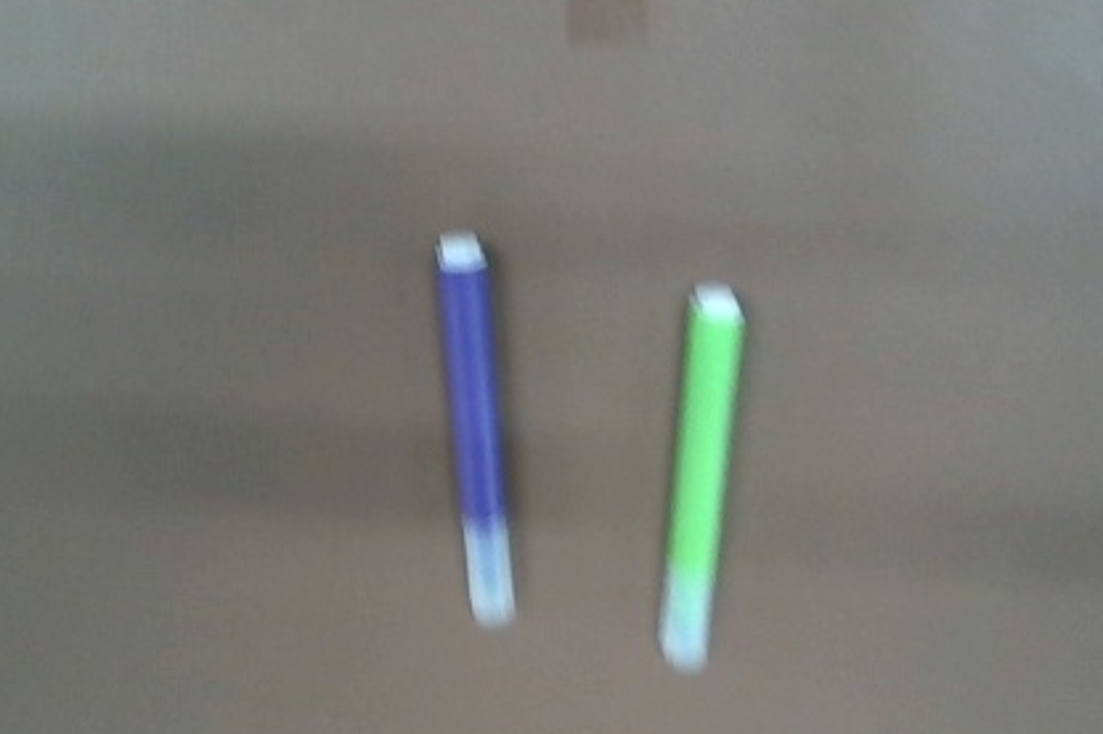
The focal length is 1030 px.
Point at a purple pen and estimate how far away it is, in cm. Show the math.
Pixel: (475, 430)
Opposite edges: (461, 233), (493, 626)
Size in the image = sqrt((493 - 461)**2 + (626 - 233)**2) = 394 px
Actual size ~ 14.3 cm
Depth = focal length * actual size / size in the image = 1030 * 14.3 / 394 = 37.4 cm
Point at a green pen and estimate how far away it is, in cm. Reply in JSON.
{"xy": [698, 475], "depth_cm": 34.8}
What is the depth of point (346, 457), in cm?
35.9
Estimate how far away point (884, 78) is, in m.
0.309
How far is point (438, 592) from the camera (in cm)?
37.5
